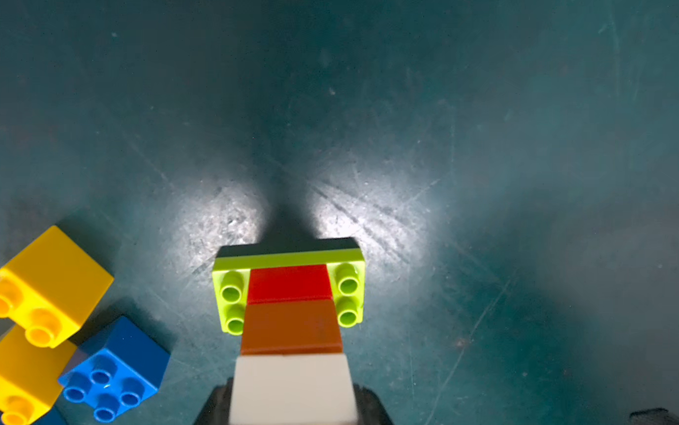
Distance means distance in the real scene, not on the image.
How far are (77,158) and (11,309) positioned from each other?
54mm

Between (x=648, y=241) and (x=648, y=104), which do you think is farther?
(x=648, y=241)

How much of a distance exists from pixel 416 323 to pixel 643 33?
129 mm

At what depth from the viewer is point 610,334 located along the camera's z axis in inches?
7.23

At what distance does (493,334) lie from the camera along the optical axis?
0.568 ft

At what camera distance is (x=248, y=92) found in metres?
0.112

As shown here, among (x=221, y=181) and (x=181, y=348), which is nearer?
(x=221, y=181)

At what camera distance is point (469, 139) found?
0.131 metres

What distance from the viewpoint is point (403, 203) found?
137mm

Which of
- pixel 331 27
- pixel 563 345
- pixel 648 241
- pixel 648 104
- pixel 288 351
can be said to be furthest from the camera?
pixel 563 345

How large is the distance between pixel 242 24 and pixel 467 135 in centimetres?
8.7

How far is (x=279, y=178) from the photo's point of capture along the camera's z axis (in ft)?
0.412

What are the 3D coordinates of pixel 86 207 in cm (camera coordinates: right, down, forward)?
(-10.0, -0.2, 11.8)

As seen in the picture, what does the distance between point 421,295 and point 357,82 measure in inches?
3.67

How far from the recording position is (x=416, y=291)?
156mm

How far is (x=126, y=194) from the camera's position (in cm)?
11.8

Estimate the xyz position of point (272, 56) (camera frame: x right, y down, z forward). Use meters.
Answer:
(-0.023, -0.048, 0.109)

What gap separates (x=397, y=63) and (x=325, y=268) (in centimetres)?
7.2

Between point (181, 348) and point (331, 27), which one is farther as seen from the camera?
point (181, 348)

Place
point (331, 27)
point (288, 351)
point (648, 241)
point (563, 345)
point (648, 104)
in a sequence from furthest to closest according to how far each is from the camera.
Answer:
point (563, 345) > point (648, 241) > point (648, 104) > point (331, 27) > point (288, 351)

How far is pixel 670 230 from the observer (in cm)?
16.1

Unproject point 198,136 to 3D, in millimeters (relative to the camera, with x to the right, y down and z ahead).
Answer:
(-52, -26, 114)

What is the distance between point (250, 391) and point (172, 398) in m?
0.122
